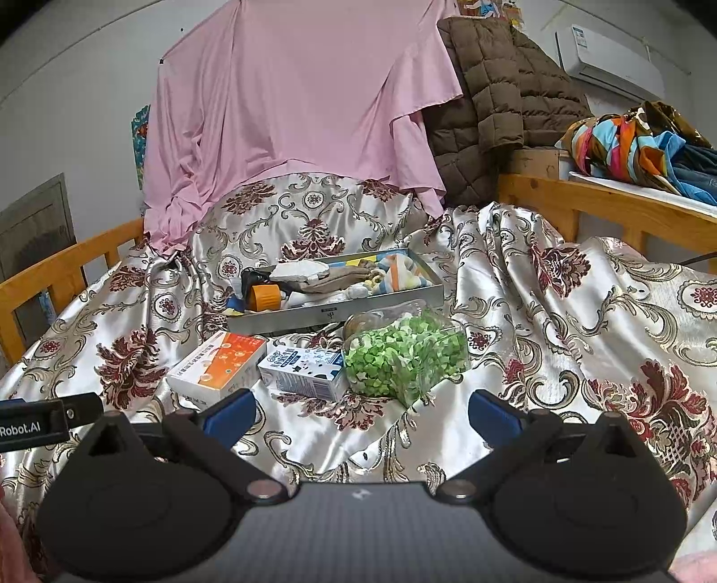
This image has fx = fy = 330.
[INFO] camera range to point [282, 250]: 77.0 centimetres
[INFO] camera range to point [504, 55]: 65.4 centimetres
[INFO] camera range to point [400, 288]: 50.6 centimetres
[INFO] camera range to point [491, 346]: 37.0 centimetres
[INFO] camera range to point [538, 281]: 42.8 centimetres
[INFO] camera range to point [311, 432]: 32.6 centimetres
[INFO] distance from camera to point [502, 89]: 66.7 centimetres
